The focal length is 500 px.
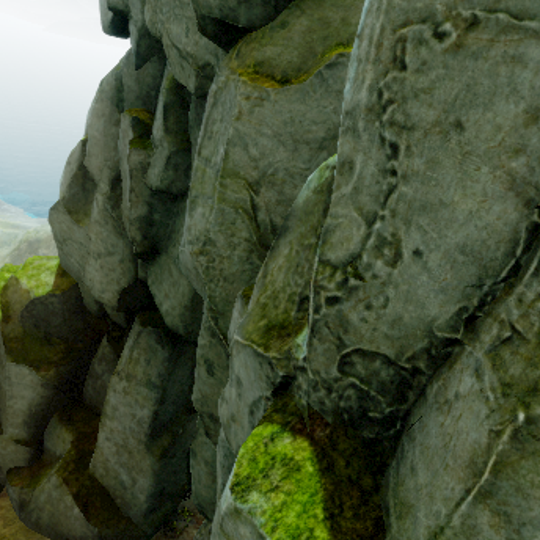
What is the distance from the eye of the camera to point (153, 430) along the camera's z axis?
1488 cm

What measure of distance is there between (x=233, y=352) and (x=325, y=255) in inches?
48.8

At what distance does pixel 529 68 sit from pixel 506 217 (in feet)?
2.29

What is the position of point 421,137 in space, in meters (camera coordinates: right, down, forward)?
(0.79, -0.69, 2.52)

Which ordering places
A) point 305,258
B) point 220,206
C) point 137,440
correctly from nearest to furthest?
point 305,258, point 220,206, point 137,440

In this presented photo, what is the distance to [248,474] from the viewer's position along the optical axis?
2.85 m

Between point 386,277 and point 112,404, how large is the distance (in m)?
13.9

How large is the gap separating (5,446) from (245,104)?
1574 centimetres

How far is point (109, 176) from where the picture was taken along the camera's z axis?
1399 cm

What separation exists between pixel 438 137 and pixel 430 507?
5.86 feet

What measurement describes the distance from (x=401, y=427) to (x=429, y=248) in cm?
106

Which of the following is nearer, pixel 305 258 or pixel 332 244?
pixel 332 244

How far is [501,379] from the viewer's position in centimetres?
217

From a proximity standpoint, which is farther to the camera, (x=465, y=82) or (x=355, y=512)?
(x=355, y=512)

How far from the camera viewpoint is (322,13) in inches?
234

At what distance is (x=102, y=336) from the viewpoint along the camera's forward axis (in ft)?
60.1

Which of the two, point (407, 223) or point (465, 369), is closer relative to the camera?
point (465, 369)

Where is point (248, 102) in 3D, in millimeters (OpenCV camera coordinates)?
(-217, -1898, 5659)

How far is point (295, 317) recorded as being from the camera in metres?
3.43

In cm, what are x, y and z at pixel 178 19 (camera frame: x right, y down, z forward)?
(-154, -432, 868)

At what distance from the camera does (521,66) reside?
2224 millimetres

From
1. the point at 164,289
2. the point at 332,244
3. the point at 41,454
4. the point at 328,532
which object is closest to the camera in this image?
the point at 328,532

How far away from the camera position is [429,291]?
2.61 m
